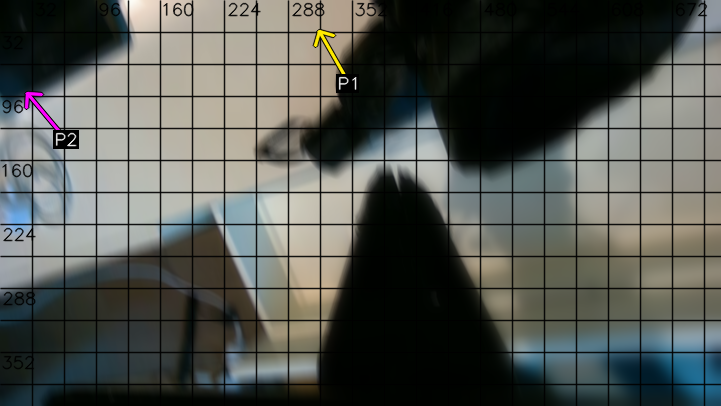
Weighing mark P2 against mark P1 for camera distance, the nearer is mark P1.
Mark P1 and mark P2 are 37.2 centimetres apart.
